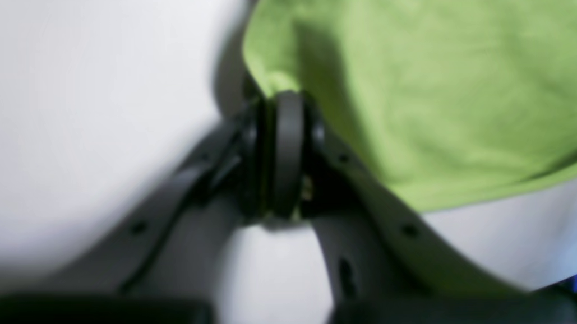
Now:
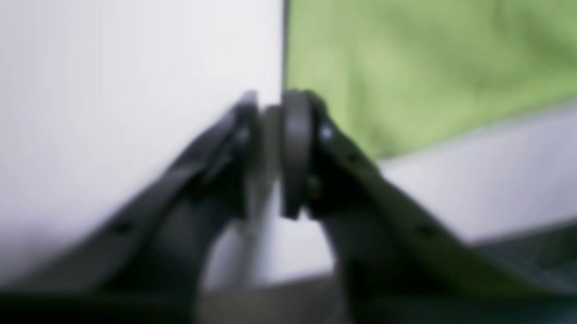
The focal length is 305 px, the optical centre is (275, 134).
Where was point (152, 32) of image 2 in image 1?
[19, 105]
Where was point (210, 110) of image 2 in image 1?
[83, 188]
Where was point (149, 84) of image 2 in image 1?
[10, 158]
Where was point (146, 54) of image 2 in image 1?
[9, 127]
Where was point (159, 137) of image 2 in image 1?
[16, 215]
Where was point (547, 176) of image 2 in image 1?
hidden
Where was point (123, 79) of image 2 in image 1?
out of view
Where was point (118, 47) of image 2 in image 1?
out of view
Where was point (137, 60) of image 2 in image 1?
out of view
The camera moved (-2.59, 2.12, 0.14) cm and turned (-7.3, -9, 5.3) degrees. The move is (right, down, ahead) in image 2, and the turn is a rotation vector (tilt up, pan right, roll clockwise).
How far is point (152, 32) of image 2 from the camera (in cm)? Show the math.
Match in image 1: (19, 105)
Lens distortion: small
Without the rotation = (19, 105) rotated by (7.3, 9, -5.3) degrees = (86, 90)
Shift in x = 86 - 152 = -66 px
Pixels from centre = 86 - 275 = -189 px
Depth = (focal length × move right - pixels from centre × move ahead) / shift = (305 × (-2.59) - (-189) × 0.14) / (-66) = (-789.95 - (-26.46)) / (-66) = -763.49 / (-66) = 11.6 cm
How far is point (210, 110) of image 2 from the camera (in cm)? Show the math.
Match in image 1: (83, 188)
Lens distortion: small
Without the rotation = (83, 188) rotated by (7.3, 9, -5.3) degrees = (150, 160)
Shift in x = 150 - 210 = -60 px
Pixels from centre = 150 - 275 = -125 px
Depth = (focal length × move right - pixels from centre × move ahead) / shift = (305 × (-2.59) - (-125) × 0.14) / (-60) = (-789.95 - (-17.5)) / (-60) = -772.45 / (-60) = 12.9 cm
